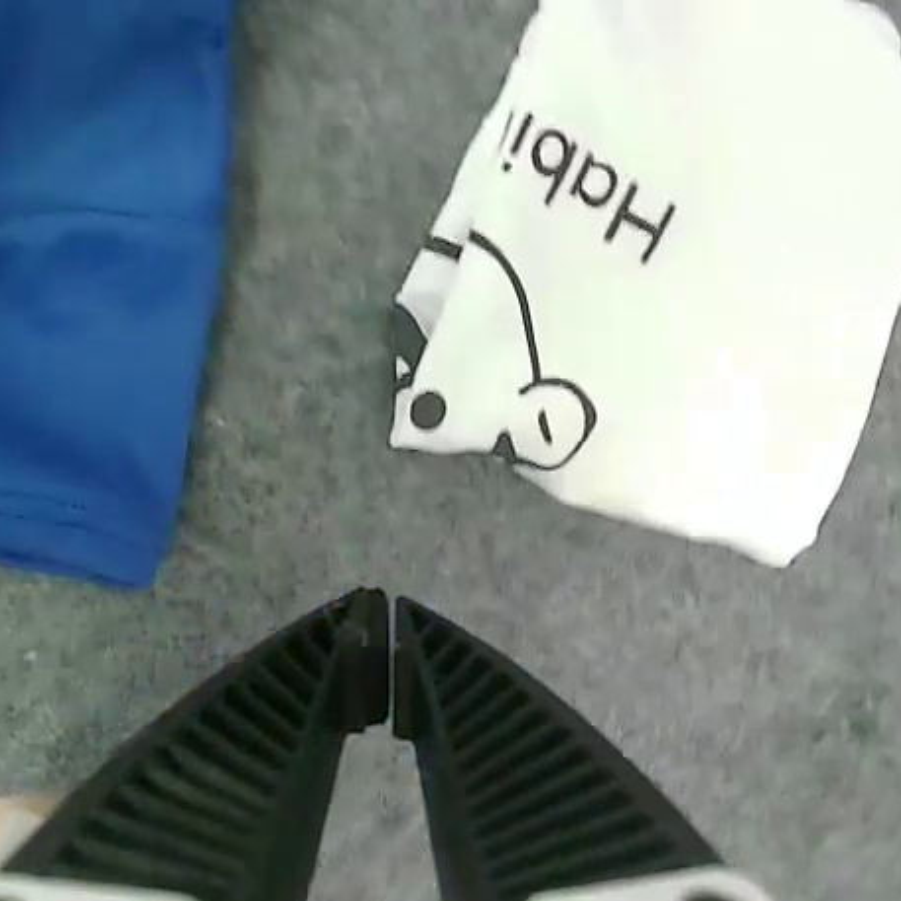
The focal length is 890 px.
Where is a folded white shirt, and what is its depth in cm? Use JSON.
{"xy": [691, 259], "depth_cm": 26.3}
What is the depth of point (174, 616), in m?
0.26
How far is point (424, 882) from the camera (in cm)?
29.4
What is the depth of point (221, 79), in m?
0.24
